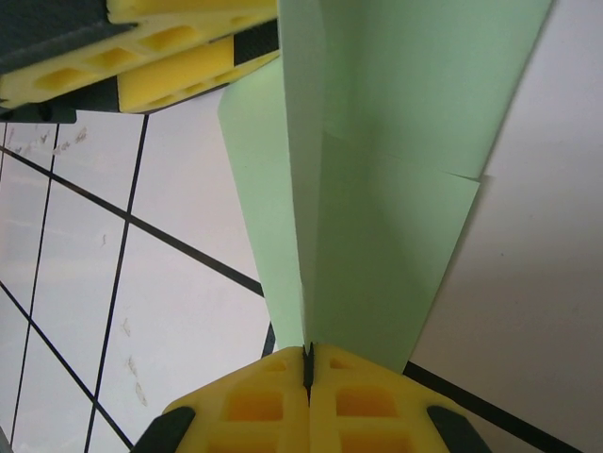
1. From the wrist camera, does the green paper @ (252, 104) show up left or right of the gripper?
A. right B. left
B
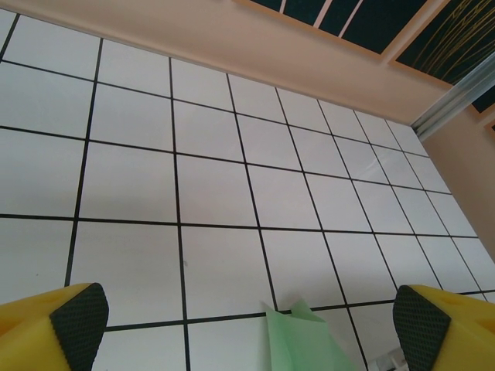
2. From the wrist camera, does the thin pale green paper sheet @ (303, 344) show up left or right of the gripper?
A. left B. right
B
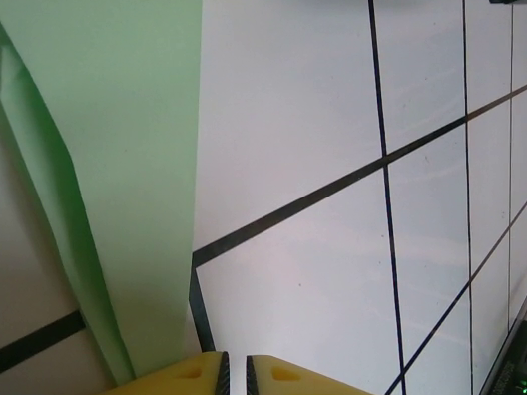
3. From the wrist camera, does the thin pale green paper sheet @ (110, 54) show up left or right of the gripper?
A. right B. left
B
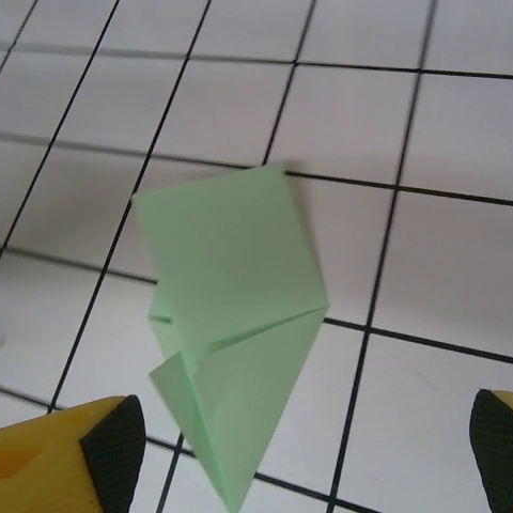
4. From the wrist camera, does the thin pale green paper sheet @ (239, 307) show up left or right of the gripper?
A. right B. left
B
